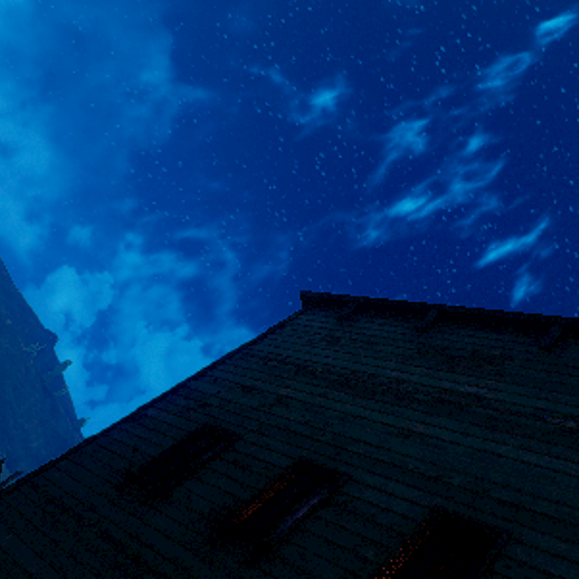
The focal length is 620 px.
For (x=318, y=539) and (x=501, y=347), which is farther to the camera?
(x=501, y=347)

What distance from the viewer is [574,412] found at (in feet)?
22.3

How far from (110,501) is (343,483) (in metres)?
3.06

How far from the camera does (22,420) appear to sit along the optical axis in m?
79.3

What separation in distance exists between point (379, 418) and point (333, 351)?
2449 mm

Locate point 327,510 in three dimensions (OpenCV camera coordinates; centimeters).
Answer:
(42, 239, 636)

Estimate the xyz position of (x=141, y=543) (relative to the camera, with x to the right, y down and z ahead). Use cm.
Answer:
(-165, 285, 671)

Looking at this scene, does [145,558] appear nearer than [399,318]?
Yes

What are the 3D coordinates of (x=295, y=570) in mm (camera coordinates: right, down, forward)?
(58, 2725, 5668)

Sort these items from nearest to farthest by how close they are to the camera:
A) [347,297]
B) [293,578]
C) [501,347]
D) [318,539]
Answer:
1. [293,578]
2. [318,539]
3. [501,347]
4. [347,297]

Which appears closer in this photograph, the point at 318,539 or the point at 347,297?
the point at 318,539

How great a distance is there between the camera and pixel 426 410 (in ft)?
25.2

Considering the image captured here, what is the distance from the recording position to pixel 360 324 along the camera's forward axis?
10.9 meters

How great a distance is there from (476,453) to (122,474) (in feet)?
15.4

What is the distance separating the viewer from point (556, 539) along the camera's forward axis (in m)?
5.13

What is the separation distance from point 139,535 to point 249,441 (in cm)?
190

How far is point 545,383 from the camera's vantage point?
24.7 feet

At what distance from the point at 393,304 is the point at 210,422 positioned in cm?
386

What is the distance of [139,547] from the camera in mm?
6647

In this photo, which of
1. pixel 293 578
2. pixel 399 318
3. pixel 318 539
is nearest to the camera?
pixel 293 578

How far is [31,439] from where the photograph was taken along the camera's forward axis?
7985cm

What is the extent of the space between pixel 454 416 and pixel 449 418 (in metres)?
0.08

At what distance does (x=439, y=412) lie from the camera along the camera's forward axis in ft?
24.8
